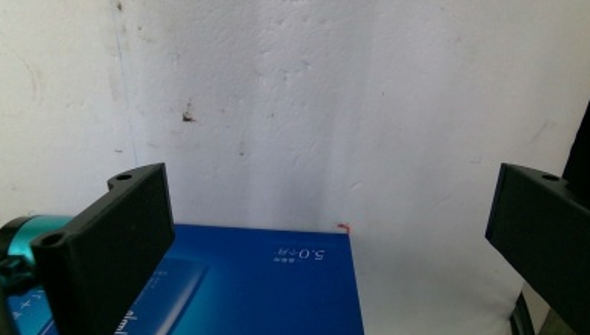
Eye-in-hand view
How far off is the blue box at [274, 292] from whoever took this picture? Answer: Around 18.9 centimeters.
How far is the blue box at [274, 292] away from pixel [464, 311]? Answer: Around 17.6 centimeters.
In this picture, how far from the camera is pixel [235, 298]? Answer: Around 18.5 centimeters.
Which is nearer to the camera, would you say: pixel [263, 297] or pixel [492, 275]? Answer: Pixel [263, 297].
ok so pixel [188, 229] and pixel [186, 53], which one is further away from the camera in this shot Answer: Pixel [188, 229].
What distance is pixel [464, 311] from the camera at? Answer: Around 26.7 centimeters.
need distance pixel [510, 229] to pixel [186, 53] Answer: Around 19.4 centimeters.
